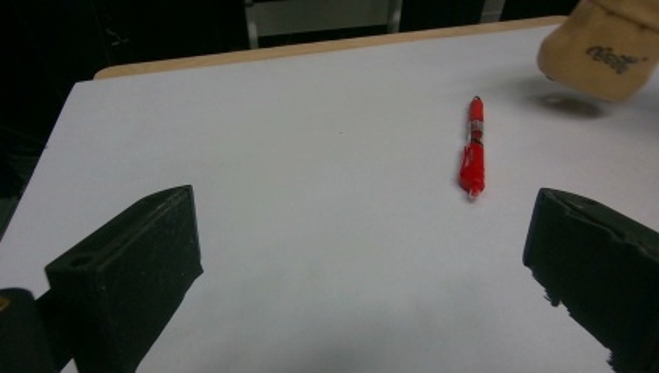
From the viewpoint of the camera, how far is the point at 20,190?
1147 millimetres

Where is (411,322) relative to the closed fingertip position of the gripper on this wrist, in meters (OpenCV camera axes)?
(0.028, 0.056, 0.043)

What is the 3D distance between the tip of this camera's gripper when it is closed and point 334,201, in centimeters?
10.5

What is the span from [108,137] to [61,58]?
1.268 m

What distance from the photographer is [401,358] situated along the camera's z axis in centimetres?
14.5

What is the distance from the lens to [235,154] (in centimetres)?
25.7

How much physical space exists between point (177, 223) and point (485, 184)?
209mm

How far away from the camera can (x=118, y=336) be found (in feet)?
0.199

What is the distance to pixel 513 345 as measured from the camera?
0.149 metres

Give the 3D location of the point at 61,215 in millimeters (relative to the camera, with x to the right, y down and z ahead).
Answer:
(-167, 18, 208)

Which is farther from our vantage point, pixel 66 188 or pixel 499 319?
pixel 66 188

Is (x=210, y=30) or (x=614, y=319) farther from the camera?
(x=210, y=30)

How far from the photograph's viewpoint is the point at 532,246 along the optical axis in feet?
0.287

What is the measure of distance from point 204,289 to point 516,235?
0.579 feet

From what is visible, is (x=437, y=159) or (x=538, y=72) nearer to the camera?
(x=437, y=159)

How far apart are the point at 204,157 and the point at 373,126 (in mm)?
139

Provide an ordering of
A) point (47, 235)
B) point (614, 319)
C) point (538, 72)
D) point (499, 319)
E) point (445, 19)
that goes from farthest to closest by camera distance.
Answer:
point (445, 19)
point (538, 72)
point (47, 235)
point (499, 319)
point (614, 319)

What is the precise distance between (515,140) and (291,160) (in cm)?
18.2

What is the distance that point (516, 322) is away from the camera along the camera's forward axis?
15.7cm

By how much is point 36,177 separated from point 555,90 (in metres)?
0.460

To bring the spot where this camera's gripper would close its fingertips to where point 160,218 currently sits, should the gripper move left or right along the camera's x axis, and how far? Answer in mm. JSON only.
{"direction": "left", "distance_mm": 46}

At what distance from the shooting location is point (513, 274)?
0.580ft

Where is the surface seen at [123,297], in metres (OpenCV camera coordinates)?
(-0.038, 0.020, 0.062)

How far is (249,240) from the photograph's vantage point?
0.636 feet

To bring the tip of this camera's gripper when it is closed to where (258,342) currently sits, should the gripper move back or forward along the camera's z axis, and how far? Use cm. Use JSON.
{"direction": "forward", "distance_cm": 3.6}

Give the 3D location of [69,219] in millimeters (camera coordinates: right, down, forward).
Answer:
(-160, 20, 205)

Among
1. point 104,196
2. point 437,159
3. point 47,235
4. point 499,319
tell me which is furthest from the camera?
point 437,159
